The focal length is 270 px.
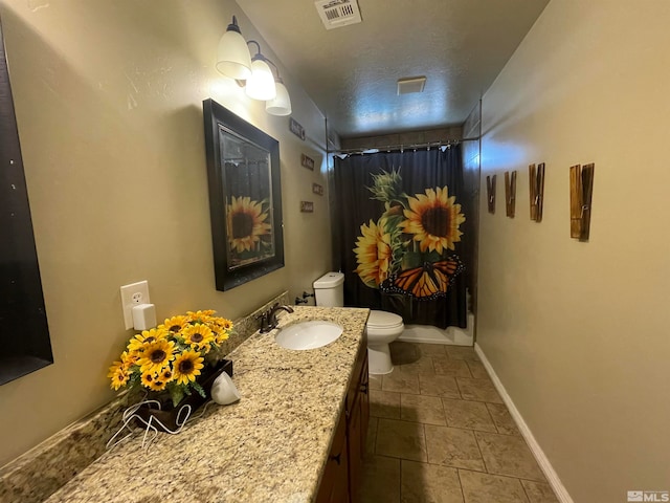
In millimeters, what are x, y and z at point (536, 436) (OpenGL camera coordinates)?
(1101, -1010, -1483)

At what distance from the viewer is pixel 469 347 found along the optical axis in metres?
2.73

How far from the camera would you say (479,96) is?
2355 mm

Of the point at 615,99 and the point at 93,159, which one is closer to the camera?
the point at 93,159

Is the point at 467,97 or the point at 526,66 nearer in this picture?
the point at 526,66

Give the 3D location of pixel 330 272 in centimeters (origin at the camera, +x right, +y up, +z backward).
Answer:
(-5, -21, -264)

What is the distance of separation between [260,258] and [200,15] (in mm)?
1017

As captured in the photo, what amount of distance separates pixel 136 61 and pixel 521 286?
6.79 feet

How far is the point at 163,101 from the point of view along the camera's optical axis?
2.88 ft

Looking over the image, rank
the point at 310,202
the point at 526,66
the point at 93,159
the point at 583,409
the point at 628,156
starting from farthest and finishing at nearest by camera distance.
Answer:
the point at 310,202 → the point at 526,66 → the point at 583,409 → the point at 628,156 → the point at 93,159

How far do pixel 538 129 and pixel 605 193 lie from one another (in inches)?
25.5

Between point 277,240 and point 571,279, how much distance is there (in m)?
1.43

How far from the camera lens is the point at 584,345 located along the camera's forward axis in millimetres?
1095

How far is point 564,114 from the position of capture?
3.98 feet

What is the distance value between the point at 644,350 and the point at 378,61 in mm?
1930

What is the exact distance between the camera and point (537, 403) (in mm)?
1476

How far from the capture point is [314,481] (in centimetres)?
55

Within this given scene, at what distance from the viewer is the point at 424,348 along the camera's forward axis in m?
2.77

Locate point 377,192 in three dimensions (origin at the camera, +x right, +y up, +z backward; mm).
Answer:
(425, 593, -2721)

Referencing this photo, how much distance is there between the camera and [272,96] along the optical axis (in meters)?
1.23

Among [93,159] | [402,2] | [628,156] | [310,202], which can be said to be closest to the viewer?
[93,159]

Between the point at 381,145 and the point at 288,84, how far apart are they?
1684 millimetres

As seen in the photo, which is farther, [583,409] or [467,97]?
[467,97]
